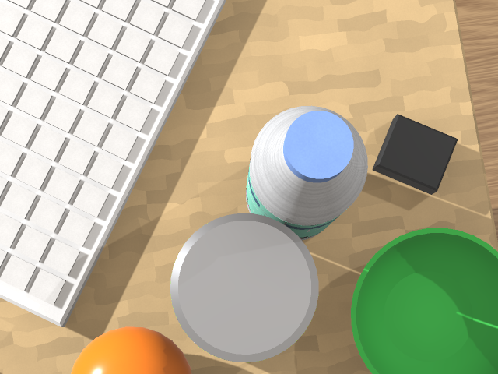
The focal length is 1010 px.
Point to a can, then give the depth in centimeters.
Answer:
(244, 287), 49.7 centimeters

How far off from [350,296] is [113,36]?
0.696 ft

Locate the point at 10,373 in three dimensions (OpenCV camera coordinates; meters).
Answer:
(-0.142, 0.111, 0.597)

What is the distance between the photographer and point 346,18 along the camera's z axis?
629 mm

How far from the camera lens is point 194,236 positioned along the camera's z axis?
0.502 m

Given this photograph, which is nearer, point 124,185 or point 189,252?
point 189,252

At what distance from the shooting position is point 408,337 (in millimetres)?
601

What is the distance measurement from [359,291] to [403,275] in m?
0.043

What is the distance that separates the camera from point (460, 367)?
23.36 inches

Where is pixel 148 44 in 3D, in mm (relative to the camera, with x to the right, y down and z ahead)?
(-61, -86, 607)

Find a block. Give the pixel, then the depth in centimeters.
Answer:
(415, 154), 59.9 centimeters

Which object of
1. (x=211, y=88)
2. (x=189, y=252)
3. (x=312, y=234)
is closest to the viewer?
(x=189, y=252)

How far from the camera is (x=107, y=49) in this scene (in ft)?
1.998

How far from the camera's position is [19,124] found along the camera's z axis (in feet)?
1.965

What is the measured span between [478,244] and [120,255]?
0.212m

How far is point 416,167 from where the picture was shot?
598mm

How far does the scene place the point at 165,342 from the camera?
557 mm

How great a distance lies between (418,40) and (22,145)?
25.1cm
